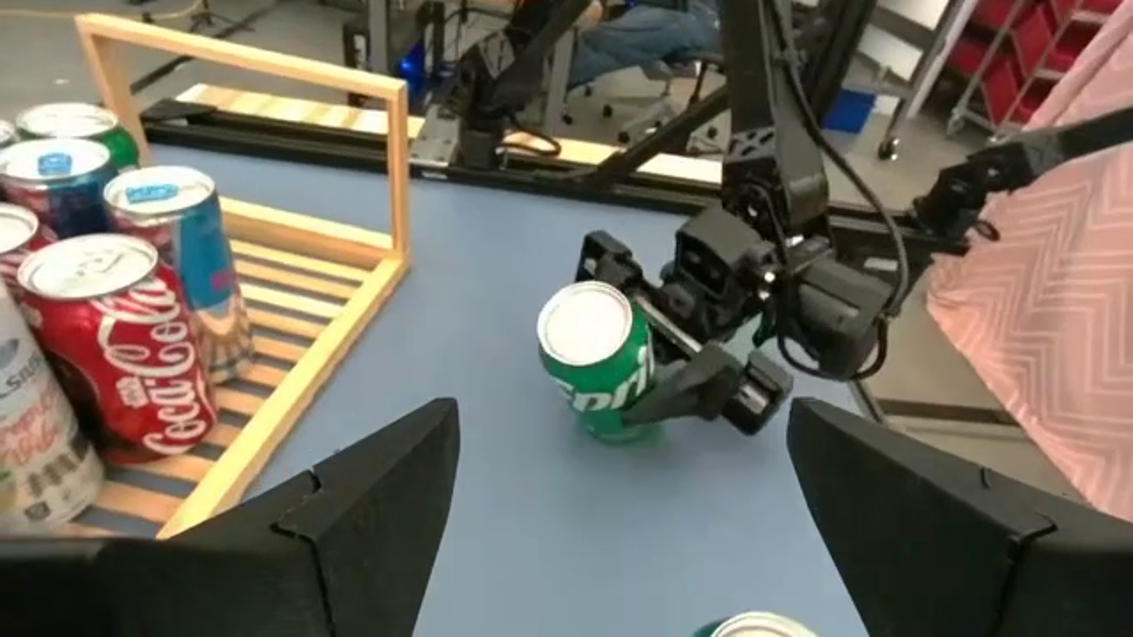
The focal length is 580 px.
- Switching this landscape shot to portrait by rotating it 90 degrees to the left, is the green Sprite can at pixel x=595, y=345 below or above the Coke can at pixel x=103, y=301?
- Above
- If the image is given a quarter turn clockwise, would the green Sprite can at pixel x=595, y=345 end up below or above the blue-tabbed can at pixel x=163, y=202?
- Below
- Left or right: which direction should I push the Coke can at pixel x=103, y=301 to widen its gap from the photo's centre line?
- Left
